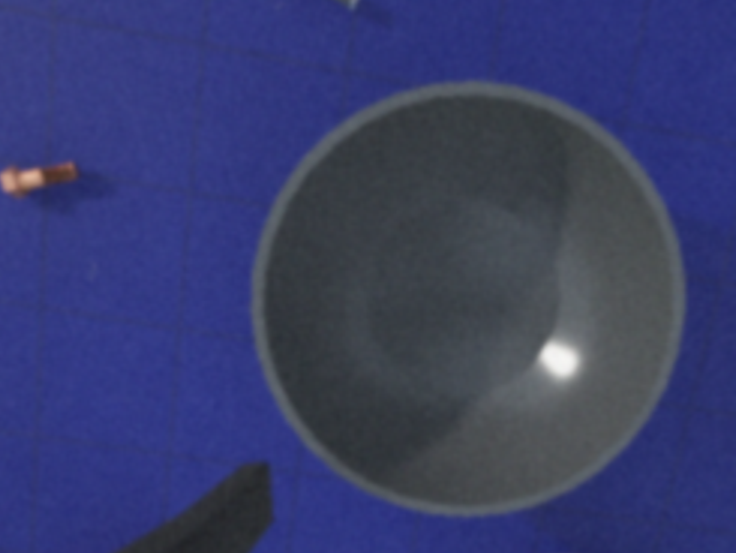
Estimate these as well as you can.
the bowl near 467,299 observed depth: 22 centimeters
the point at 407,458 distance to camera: 20 centimeters
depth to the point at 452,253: 22 centimeters
